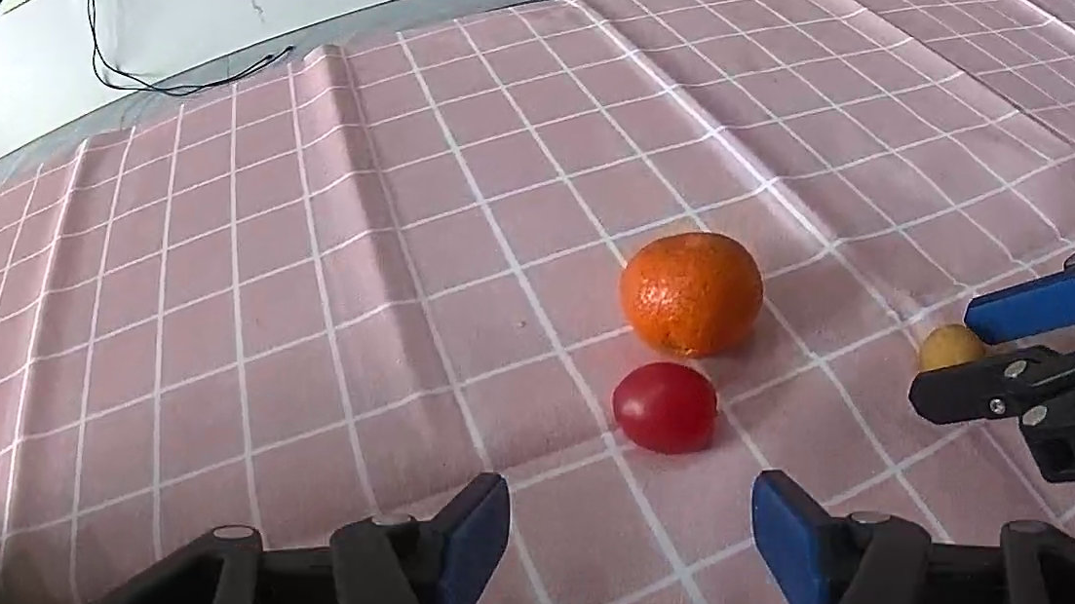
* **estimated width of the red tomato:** 32 millimeters
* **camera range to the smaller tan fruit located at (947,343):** 232 millimeters
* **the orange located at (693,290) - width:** 46 millimeters
